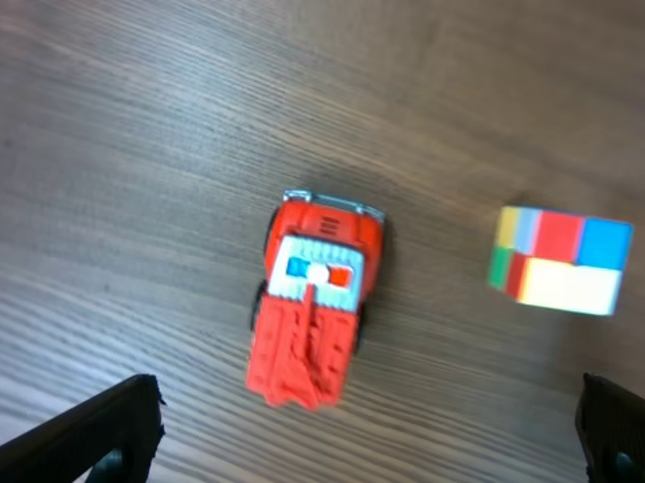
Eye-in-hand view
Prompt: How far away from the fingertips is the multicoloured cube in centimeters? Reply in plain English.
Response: Estimated at 15.9 cm.

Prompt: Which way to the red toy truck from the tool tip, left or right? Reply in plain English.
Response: I'm going with left.

